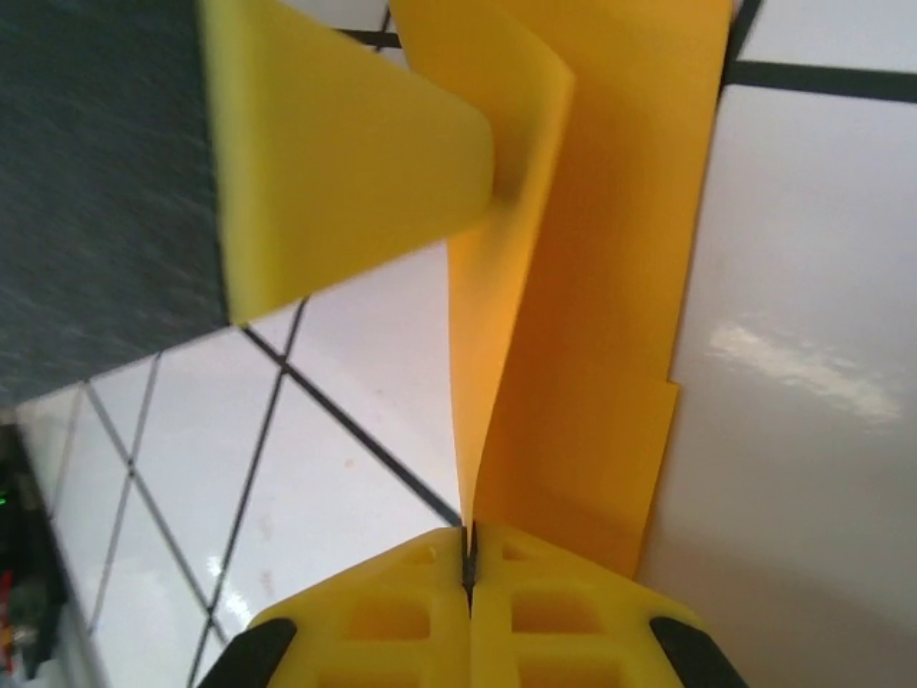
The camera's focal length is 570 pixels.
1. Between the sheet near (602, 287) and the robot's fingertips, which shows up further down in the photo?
The robot's fingertips.
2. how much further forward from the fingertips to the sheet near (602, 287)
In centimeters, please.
3.0 centimeters.
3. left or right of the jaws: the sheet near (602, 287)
Right.
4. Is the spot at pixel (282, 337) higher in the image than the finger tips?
Yes.
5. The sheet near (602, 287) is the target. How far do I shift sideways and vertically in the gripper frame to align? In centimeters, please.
Right: 2.4 centimeters; up: 3.6 centimeters.
